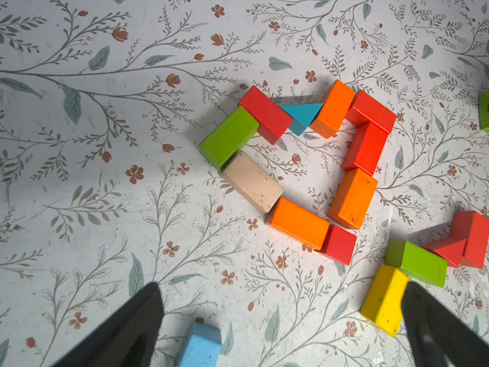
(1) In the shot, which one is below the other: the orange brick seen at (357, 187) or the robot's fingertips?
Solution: the robot's fingertips
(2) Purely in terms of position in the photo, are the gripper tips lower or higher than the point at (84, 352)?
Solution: higher
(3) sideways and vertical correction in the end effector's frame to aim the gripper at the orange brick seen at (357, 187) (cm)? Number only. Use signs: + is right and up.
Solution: [8.7, -7.0]
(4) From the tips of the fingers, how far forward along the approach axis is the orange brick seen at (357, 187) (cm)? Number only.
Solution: 17.1
